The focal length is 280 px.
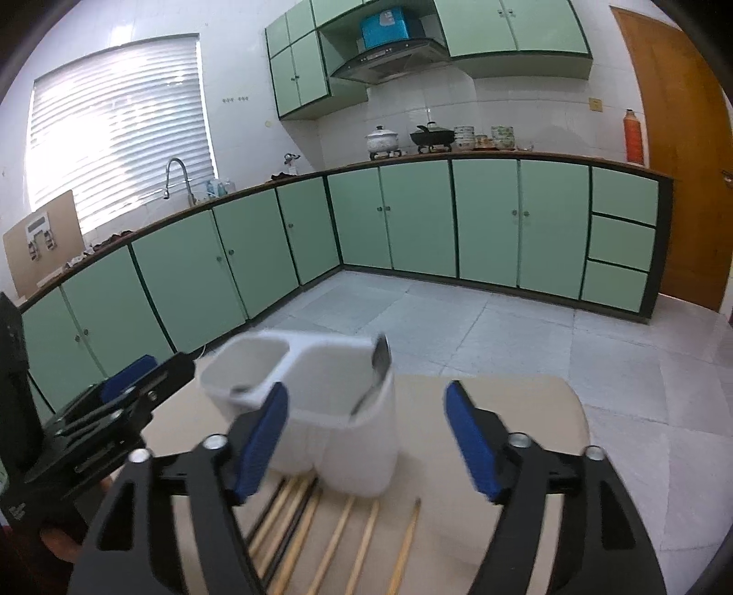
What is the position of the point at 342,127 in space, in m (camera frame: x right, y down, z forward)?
(-0.215, -1.641, 2.110)

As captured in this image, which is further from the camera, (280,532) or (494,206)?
(494,206)

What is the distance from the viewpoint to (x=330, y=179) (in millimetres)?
1804

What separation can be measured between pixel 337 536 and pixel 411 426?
13.5cm

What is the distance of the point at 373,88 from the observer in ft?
5.708

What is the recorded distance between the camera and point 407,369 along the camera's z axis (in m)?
1.083

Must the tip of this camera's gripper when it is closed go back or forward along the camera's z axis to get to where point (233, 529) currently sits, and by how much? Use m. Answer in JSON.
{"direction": "back", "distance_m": 0.085}

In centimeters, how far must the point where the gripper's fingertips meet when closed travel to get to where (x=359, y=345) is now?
7.6

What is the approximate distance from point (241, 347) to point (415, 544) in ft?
0.725

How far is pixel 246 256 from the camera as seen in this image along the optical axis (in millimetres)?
1468

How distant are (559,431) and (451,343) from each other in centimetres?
97.1

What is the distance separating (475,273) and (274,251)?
119.8cm

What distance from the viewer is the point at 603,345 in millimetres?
920

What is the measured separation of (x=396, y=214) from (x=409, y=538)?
1.678 meters

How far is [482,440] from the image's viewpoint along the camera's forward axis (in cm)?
7.5

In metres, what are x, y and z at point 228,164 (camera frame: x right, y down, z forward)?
(-1.031, -1.099, 1.706)

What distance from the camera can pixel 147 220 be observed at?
1.347m

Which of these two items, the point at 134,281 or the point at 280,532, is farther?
the point at 134,281

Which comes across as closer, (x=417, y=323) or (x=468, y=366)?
(x=468, y=366)

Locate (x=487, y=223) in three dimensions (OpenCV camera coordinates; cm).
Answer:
(62.7, -46.0, 131.3)

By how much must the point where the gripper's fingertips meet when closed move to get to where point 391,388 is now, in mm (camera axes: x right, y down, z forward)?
(14, 10, 38)

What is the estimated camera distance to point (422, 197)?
1480 mm

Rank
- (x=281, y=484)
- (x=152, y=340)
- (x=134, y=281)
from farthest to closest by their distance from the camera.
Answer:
(x=152, y=340) > (x=134, y=281) > (x=281, y=484)

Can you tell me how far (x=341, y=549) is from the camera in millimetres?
163

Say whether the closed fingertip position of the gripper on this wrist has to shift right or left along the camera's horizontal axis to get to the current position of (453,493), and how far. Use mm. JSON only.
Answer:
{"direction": "right", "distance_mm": 73}

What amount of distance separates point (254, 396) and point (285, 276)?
1655mm

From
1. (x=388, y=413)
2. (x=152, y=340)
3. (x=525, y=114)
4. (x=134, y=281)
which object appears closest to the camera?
(x=388, y=413)
